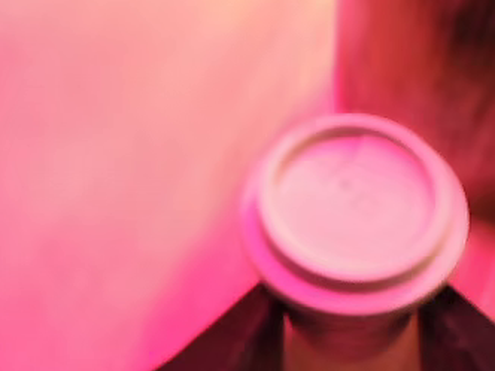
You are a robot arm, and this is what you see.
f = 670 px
The real-world width of the pale beige coffee capsule at column 354, row 207 is close to 31 mm.
The camera's distance to the pale beige coffee capsule at column 354, row 207 comes out to 95 mm.
